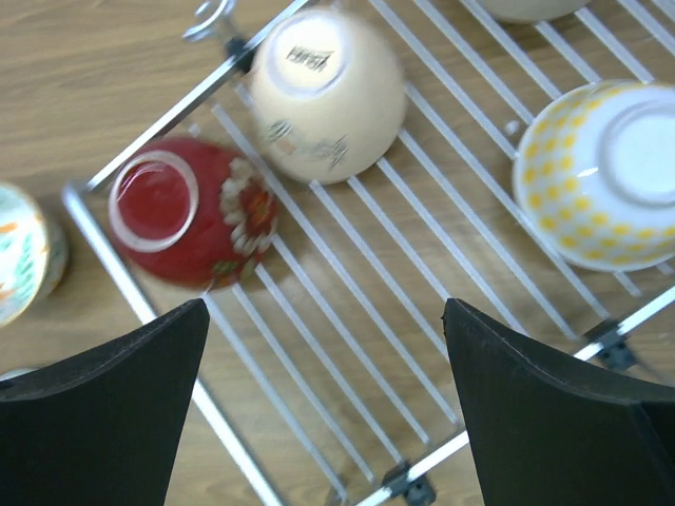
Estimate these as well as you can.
point (232, 102) depth (from camera) ... 0.36m
point (16, 130) camera range ... 0.41m
point (542, 171) distance to camera ... 0.25m
nearest to cam (point (270, 363)|point (302, 78)) ... Point (302, 78)
